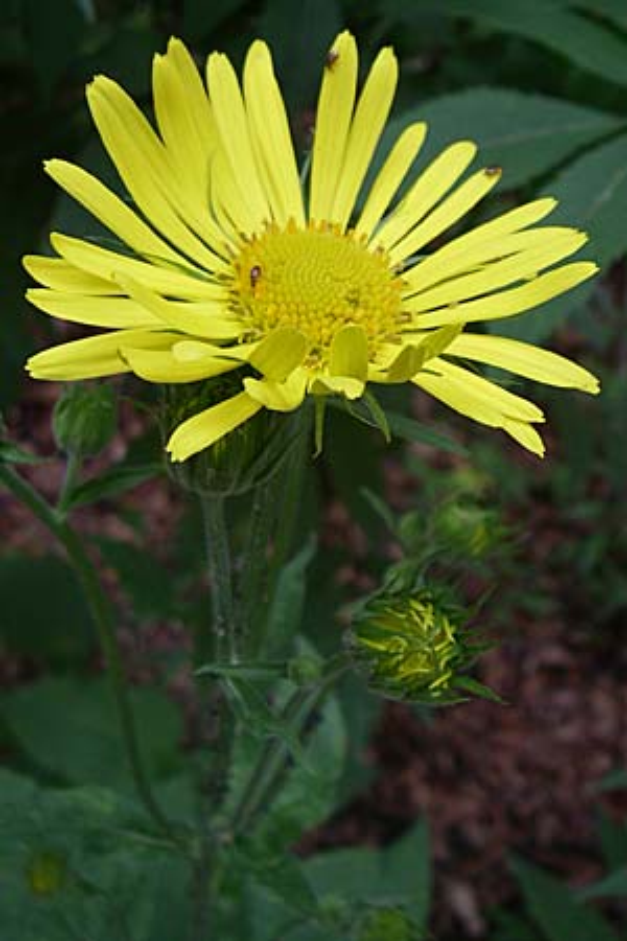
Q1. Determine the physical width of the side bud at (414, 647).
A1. about 20 millimetres

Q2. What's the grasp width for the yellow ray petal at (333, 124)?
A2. about 4 millimetres

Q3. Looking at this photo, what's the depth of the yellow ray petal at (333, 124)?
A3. about 279 millimetres

